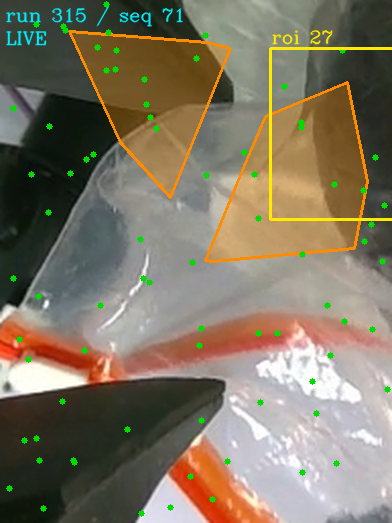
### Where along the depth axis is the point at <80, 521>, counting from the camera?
Approx. 3.3 inches

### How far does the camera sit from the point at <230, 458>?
Approx. 6.5 inches

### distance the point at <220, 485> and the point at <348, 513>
Approx. 1.1 inches

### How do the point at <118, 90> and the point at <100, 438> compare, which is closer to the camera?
The point at <100, 438>

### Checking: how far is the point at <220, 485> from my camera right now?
Approx. 6.5 inches

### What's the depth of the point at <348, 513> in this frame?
Approx. 6.2 inches

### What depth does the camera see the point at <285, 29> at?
Approx. 13.6 inches

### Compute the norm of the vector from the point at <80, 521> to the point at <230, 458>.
Approx. 3.4 inches

